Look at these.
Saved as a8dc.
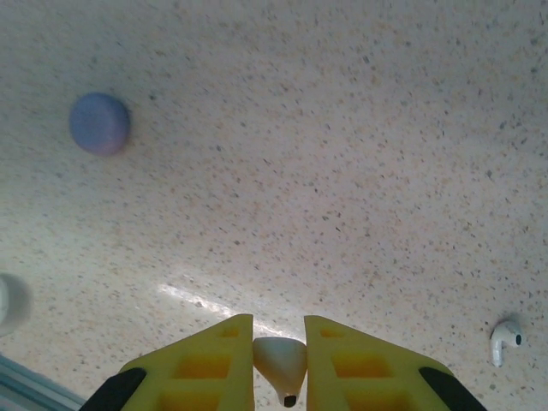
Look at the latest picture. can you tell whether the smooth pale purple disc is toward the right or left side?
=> left
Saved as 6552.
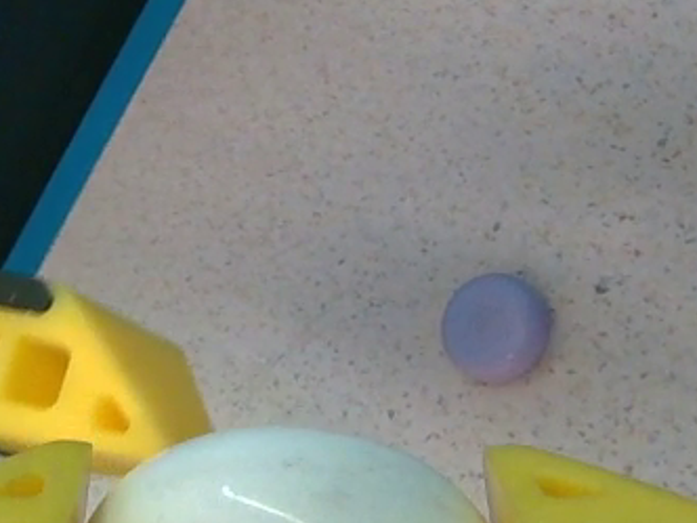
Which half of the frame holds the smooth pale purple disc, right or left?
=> right
